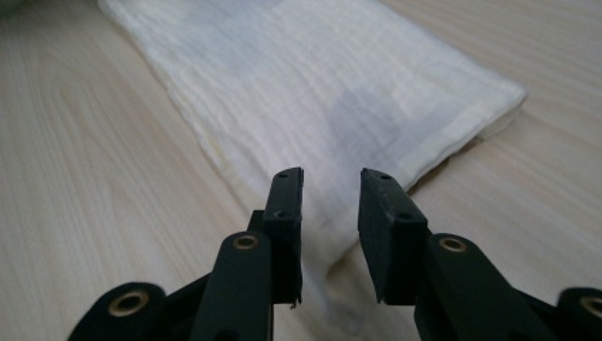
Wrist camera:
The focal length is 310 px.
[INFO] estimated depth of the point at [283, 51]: 0.201 metres
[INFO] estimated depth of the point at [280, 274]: 0.076 metres
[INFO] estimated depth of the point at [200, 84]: 0.195 metres
